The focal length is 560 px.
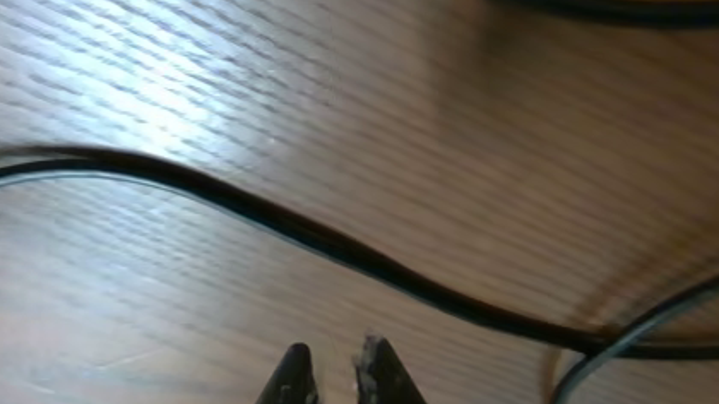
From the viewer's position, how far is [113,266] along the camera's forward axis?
16.3 centimetres

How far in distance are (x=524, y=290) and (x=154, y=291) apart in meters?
0.113

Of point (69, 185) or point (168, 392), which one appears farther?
point (168, 392)

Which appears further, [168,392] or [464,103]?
[168,392]

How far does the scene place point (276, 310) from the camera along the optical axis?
0.578 feet

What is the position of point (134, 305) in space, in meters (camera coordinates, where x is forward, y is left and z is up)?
(0.175, 0.073, -0.033)

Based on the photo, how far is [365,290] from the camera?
16.8 cm

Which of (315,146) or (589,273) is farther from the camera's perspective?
(589,273)

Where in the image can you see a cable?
(297, 235)

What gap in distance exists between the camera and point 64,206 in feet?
0.481

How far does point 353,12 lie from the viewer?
0.364 ft

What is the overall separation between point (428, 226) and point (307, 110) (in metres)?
0.048

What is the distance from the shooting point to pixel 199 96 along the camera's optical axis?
0.406 ft

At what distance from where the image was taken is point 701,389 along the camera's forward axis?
0.662ft

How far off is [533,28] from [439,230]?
2.31 inches

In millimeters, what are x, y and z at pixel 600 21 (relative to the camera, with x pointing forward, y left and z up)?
(111, -47, 36)

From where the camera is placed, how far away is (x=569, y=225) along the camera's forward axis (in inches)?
5.90
